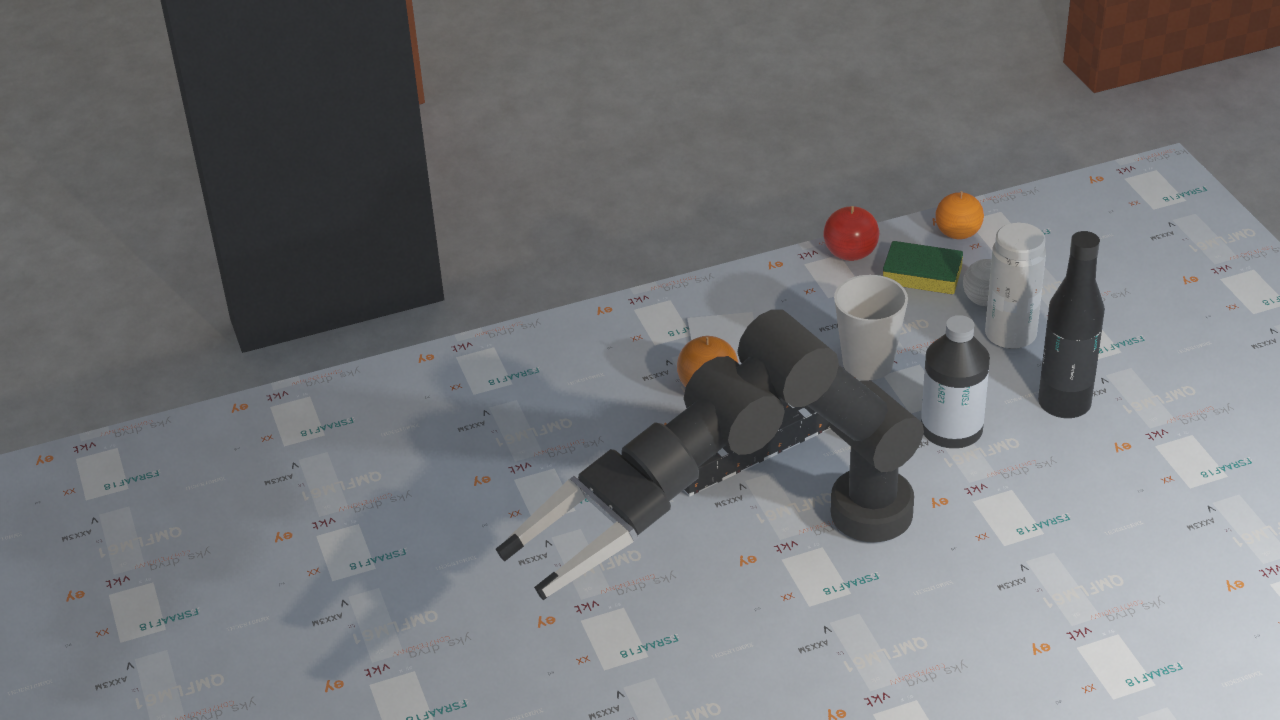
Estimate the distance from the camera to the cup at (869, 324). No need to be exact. 2.3 m
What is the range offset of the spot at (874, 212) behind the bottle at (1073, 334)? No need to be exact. 1.6 m
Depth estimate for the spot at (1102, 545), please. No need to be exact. 2.2 m
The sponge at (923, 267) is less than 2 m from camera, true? no
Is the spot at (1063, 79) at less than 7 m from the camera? yes
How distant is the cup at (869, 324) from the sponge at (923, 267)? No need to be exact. 0.2 m
